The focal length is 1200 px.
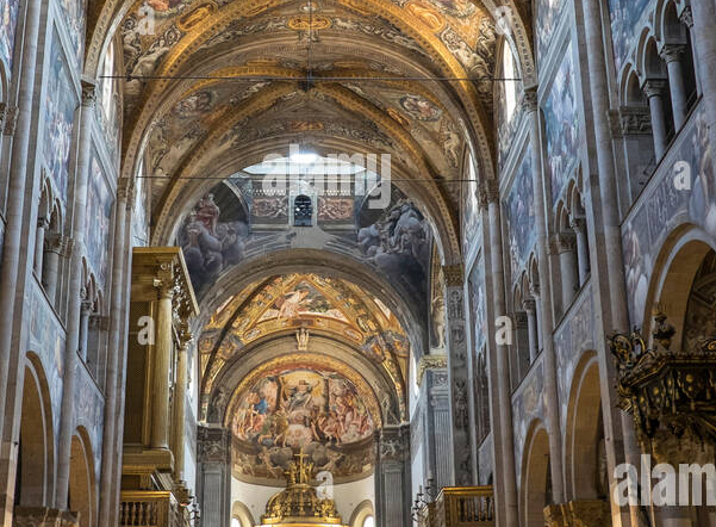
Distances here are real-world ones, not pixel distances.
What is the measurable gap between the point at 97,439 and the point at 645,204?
1332cm

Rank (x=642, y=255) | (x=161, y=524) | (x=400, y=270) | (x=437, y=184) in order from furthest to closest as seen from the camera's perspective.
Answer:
1. (x=400, y=270)
2. (x=437, y=184)
3. (x=161, y=524)
4. (x=642, y=255)

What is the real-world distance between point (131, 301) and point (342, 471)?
80.1 ft

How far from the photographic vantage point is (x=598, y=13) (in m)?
19.0

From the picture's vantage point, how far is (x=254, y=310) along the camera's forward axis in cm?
4710

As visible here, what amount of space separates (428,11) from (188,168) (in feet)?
29.4

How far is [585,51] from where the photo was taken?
1893 cm

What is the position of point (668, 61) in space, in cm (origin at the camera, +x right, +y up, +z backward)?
(402, 262, -1561)

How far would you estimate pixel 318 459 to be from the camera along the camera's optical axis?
52806 millimetres

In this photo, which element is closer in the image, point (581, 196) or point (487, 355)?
point (581, 196)

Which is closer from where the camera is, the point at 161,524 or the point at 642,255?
the point at 642,255

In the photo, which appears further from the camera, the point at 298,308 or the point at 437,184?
the point at 298,308

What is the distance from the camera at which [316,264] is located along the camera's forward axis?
138 ft

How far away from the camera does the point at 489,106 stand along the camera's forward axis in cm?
2963

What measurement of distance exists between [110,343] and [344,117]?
1117 cm

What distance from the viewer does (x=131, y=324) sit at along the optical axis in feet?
98.4

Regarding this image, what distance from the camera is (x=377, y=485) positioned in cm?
4875

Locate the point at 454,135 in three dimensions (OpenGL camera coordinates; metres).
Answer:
(2.63, 3.50, -32.85)

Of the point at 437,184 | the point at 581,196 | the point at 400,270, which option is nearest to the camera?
the point at 581,196

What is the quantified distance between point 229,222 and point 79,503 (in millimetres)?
18522

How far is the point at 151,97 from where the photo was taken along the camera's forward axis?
29203mm

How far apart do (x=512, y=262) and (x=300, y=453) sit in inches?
1052

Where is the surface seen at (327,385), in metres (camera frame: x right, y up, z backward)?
(-1.37, -5.35, -52.89)
